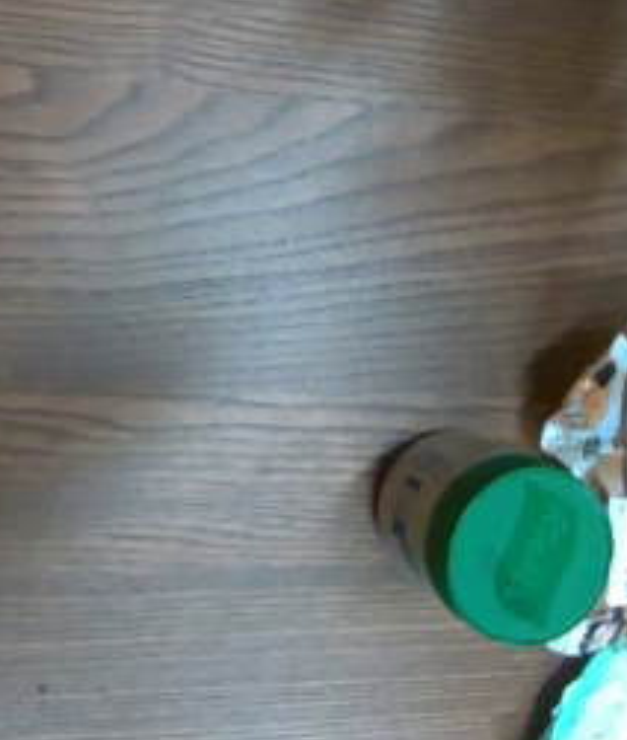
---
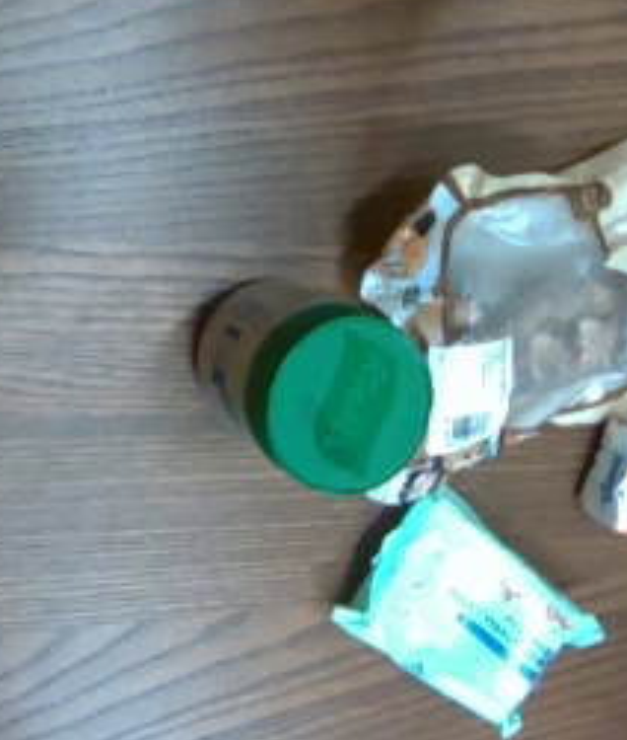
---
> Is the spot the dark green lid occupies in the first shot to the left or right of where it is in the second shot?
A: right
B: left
A: right
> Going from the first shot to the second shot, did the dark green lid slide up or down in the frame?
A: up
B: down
A: up
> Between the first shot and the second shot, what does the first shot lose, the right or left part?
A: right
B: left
A: right
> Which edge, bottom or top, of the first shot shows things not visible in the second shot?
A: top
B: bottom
A: top
